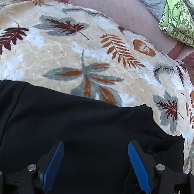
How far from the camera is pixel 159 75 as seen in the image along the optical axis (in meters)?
0.414

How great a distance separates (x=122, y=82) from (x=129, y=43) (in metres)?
0.215

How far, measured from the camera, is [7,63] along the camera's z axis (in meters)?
0.174

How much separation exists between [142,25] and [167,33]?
0.135 metres

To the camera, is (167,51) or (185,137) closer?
(185,137)

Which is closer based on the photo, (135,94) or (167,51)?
(135,94)

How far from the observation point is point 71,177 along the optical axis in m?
0.124

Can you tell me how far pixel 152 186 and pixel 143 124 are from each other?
171mm

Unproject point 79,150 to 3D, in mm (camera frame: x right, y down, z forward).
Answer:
(-22, 65, 142)

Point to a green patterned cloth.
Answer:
(187, 25)

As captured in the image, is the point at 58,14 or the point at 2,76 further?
the point at 58,14

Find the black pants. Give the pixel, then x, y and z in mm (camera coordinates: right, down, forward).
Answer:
(64,127), at (-39, 36, 144)

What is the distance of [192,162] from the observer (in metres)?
0.276

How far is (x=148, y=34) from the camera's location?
57.9 centimetres

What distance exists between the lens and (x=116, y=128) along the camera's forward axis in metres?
0.183

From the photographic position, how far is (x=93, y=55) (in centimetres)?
28.6

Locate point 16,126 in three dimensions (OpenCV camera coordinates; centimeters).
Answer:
(-9.0, 3.1, 11.7)

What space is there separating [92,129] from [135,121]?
3.49 inches

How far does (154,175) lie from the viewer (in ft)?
0.200
